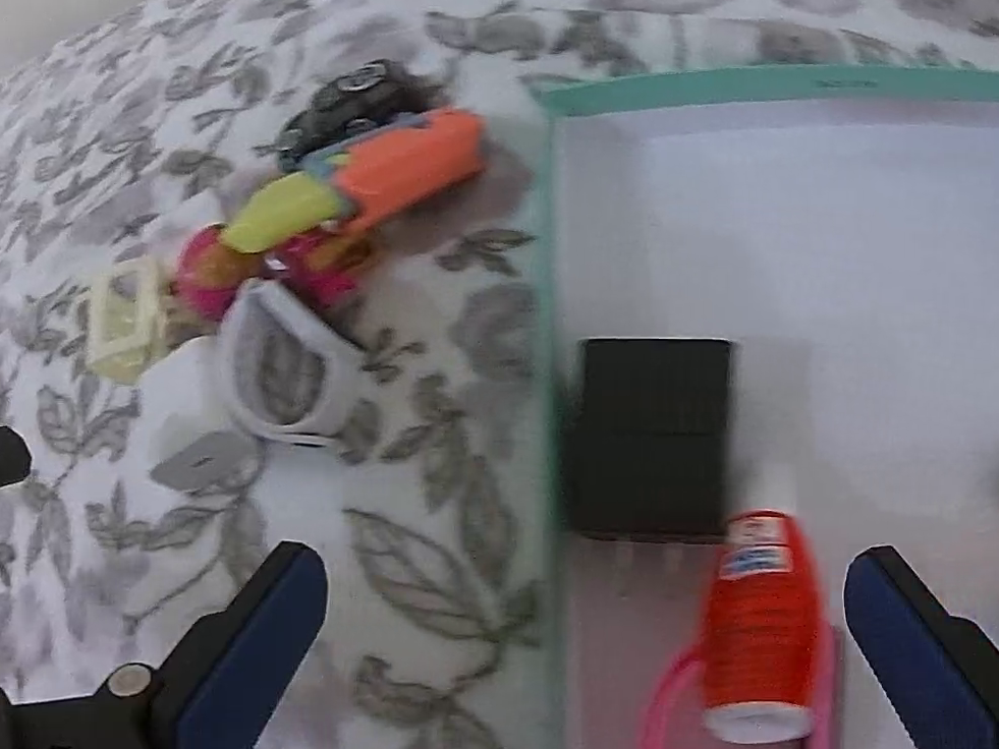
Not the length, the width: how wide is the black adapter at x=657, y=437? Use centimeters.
About 4 centimeters.
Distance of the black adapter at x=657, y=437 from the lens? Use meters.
About 0.15 meters.
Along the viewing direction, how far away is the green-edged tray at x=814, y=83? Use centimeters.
About 21 centimeters.
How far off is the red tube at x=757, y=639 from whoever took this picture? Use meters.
About 0.12 meters.
